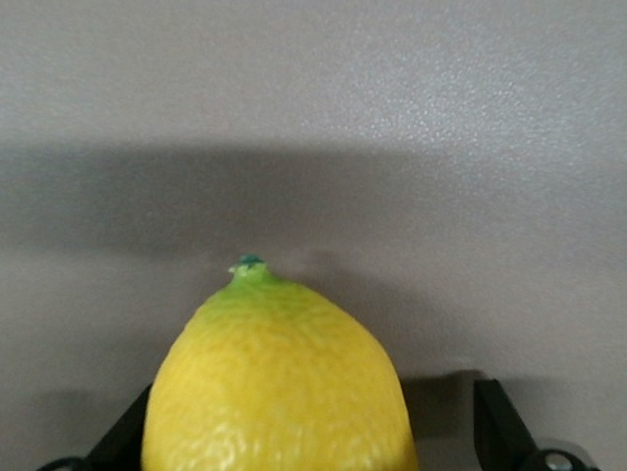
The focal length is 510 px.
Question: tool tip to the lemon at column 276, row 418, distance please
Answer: 7.1 cm

